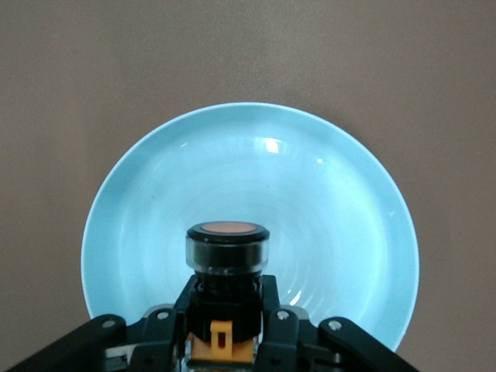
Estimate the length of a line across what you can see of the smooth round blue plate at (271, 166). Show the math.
Physical span ≈ 17.4 cm
Edges: (93, 203), (414, 235)
Span in the image = sqrt((414 - 93)^2 + (235 - 203)^2) = 323 px
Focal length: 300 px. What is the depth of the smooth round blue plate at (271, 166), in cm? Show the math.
Distance = focal length * physical span / span in the image = 300 * 17.4 / 323 = 16.2 cm
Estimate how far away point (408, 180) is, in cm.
17.9
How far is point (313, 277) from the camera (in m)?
0.18
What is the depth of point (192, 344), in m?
0.13
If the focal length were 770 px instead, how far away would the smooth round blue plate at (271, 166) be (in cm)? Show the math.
Distance = focal length * physical span / span in the image = 770 * 17.4 / 323 = 41.5 cm
